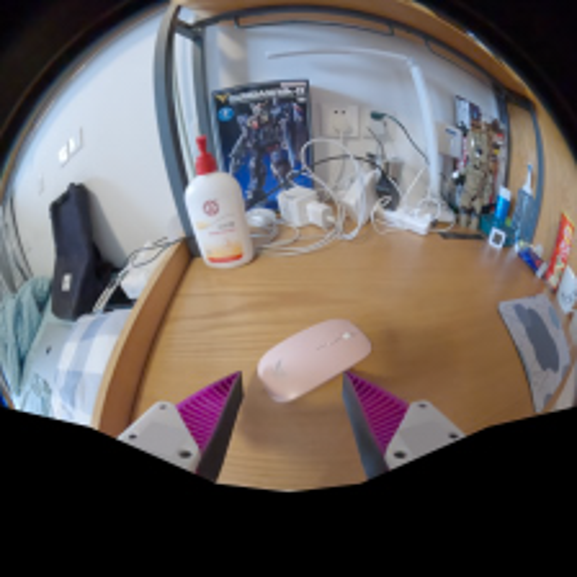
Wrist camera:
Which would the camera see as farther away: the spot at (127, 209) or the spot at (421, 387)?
The spot at (127, 209)
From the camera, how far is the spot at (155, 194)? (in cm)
Approx. 72 centimeters
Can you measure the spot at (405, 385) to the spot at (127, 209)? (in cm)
Approx. 108 centimeters
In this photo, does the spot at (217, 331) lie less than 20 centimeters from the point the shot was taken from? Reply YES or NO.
NO
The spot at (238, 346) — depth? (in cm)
Approx. 33 centimeters
